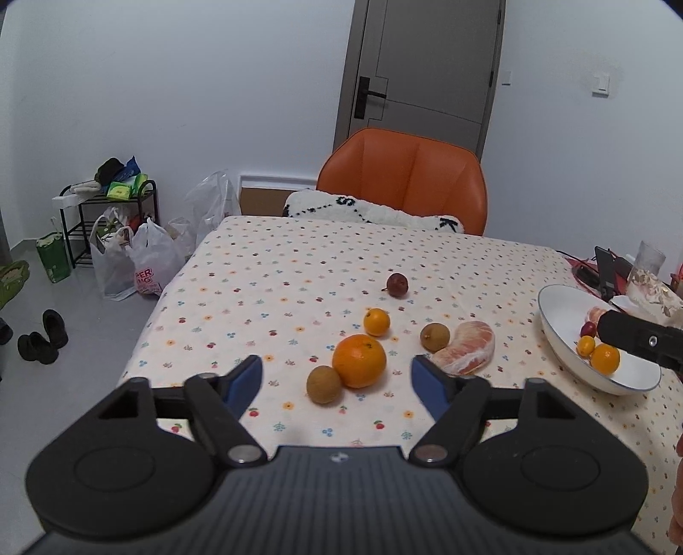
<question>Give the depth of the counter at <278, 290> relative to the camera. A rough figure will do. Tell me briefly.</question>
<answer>Around 0.3 metres.</answer>
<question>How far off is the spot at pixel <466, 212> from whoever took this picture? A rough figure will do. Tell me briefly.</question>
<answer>It's about 0.8 metres away.</answer>
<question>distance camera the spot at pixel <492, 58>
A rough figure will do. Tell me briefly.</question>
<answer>That's 1.3 metres.</answer>
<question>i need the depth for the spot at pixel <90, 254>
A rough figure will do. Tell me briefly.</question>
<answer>Its depth is about 1.6 metres.</answer>
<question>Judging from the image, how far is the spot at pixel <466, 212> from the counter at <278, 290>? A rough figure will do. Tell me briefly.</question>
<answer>I'd say 0.6 metres.</answer>
